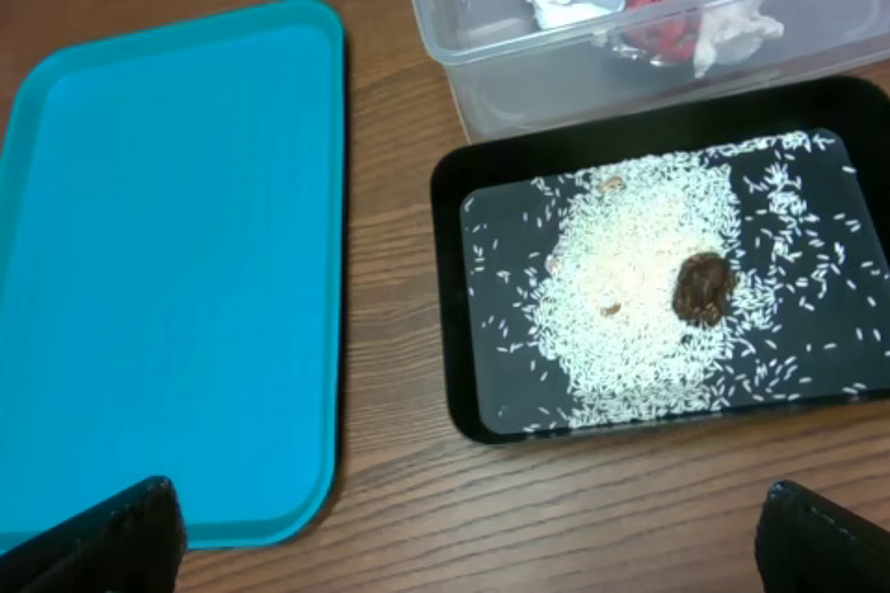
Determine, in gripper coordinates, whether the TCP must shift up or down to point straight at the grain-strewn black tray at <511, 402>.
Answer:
Shift down.
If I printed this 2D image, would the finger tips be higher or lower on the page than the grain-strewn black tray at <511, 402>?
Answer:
In the 2D image, the finger tips appear lower than the grain-strewn black tray at <511, 402>.
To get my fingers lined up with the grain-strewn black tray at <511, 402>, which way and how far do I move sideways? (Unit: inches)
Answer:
Just about 1.0 inches right.
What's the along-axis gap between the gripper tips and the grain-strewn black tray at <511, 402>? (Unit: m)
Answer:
Roughly 0.235 meters ahead of the tips.
